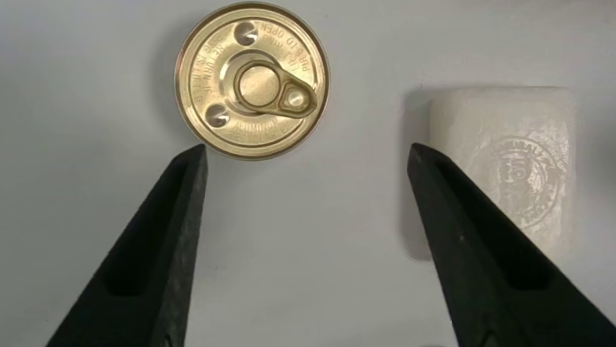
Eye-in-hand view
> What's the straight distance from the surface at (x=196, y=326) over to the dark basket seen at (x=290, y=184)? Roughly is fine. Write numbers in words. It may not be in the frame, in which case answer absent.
absent
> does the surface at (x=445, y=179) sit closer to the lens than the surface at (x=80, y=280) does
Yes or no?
yes
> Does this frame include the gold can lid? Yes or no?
yes
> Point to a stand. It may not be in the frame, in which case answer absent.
absent
